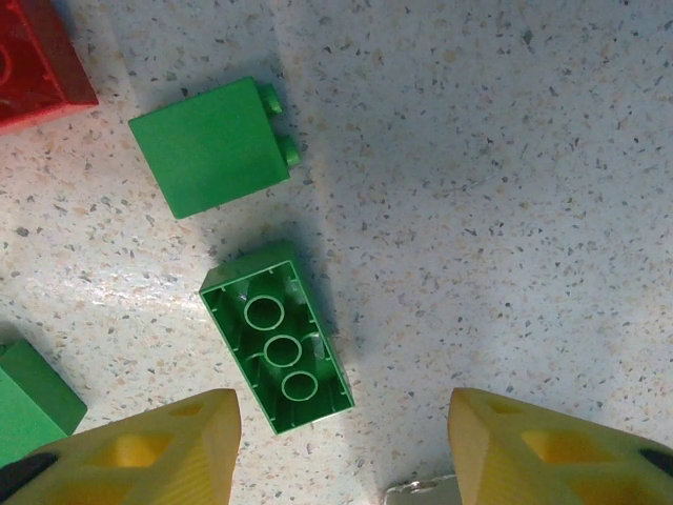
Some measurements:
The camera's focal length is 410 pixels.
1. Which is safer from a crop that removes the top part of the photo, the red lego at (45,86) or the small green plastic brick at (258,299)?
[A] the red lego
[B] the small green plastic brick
B
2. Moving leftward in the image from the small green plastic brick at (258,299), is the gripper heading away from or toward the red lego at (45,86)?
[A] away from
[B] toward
B
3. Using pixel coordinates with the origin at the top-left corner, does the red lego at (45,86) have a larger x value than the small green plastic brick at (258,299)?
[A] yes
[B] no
B
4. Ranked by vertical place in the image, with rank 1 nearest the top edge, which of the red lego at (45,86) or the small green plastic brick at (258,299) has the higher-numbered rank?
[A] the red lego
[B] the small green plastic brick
B
